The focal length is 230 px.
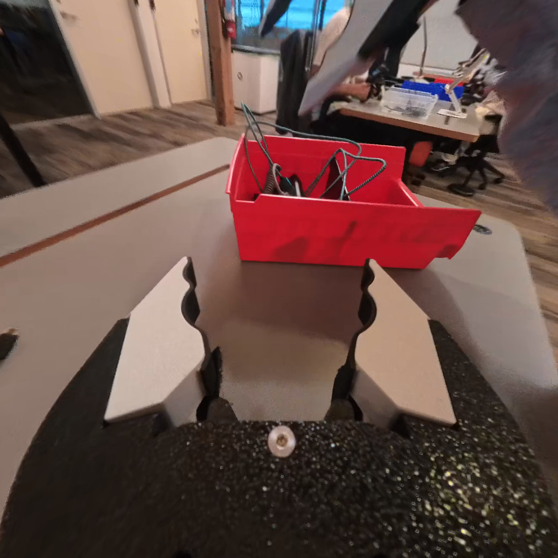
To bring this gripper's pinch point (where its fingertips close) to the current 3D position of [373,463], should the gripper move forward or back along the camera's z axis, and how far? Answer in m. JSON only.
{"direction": "back", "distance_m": 0.106}

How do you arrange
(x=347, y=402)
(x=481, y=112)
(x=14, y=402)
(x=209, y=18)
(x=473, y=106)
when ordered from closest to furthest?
(x=347, y=402) → (x=14, y=402) → (x=473, y=106) → (x=481, y=112) → (x=209, y=18)

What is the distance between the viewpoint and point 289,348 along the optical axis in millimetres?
236

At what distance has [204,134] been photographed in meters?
2.95

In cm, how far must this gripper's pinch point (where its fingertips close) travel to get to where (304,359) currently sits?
12.4

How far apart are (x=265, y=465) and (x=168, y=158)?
644mm

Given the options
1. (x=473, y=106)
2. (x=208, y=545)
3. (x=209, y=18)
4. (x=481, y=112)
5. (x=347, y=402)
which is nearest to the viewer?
(x=208, y=545)

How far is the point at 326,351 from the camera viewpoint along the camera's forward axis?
237 mm

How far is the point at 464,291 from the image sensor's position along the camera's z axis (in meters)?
0.32

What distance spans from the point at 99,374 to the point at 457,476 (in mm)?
90

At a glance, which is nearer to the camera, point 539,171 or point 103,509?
point 103,509

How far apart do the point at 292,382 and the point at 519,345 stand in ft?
0.85

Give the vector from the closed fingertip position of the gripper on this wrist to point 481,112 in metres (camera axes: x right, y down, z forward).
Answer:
(1.855, -1.505, 1.991)

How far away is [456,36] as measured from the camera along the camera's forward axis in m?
4.42

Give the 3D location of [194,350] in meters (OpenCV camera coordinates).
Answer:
(-0.027, 0.023, 0.074)

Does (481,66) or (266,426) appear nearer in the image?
(266,426)

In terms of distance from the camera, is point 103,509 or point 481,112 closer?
point 103,509

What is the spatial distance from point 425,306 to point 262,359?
21.2 cm

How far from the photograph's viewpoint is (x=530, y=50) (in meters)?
0.17

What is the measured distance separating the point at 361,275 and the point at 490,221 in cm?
35.0

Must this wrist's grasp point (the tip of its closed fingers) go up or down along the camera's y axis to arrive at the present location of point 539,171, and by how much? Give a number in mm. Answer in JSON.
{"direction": "up", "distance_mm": 77}

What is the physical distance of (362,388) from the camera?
6.9cm

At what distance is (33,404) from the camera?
0.18 metres

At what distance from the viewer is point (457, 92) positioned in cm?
207.4

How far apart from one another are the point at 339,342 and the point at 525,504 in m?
0.20

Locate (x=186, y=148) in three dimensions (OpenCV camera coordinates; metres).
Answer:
(-0.239, -0.339, 0.606)

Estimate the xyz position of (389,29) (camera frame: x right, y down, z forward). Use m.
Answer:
(0.073, -0.165, 0.155)
